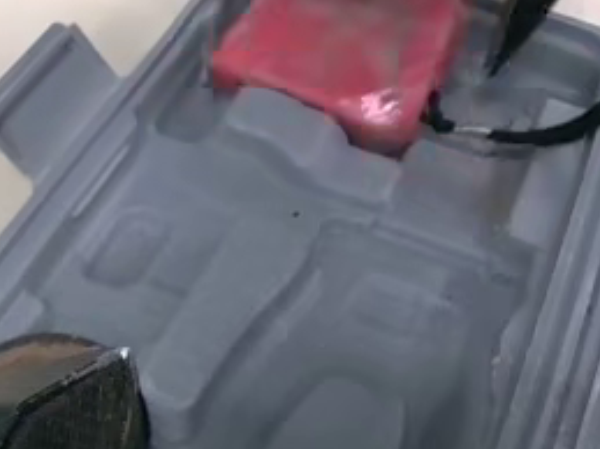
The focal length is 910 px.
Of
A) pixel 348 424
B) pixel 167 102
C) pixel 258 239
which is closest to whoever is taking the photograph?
pixel 348 424

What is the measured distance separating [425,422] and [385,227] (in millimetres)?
53

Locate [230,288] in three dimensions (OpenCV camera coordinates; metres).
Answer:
(-0.015, 0.014, 0.205)

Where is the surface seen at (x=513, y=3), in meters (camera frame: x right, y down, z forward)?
(0.053, -0.055, 0.228)

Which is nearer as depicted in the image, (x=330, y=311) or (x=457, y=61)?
(x=330, y=311)

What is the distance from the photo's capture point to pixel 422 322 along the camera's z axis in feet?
0.671

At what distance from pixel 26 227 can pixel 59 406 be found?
134 millimetres

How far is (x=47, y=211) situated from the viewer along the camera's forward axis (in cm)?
21.3

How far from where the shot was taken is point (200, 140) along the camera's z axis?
0.238 meters

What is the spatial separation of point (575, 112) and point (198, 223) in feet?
0.340

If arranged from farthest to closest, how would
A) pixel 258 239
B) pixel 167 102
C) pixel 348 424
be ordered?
pixel 167 102 → pixel 258 239 → pixel 348 424

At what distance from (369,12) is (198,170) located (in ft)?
0.208

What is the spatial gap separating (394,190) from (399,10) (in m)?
0.052

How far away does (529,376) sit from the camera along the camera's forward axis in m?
0.187

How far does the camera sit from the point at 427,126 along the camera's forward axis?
243 mm

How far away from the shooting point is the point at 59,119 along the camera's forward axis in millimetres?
222

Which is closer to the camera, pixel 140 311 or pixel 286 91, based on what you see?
pixel 140 311

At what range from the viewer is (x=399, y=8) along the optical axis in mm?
246

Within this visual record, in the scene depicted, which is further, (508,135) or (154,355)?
(508,135)

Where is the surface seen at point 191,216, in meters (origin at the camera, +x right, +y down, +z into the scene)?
(-0.026, -0.002, 0.222)

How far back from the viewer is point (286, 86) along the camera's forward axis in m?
0.240

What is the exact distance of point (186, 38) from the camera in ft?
0.834

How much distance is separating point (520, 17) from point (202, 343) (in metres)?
0.113
